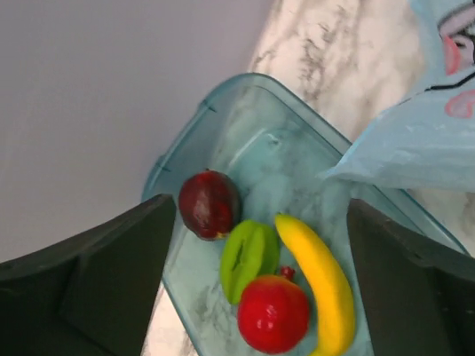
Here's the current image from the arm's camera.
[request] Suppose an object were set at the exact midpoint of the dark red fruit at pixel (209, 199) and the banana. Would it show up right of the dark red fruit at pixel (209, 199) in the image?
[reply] Yes.
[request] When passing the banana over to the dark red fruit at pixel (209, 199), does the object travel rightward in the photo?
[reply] No.
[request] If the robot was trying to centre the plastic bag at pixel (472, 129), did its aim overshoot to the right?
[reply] No.
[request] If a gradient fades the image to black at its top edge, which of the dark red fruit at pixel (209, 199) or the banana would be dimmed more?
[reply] The dark red fruit.
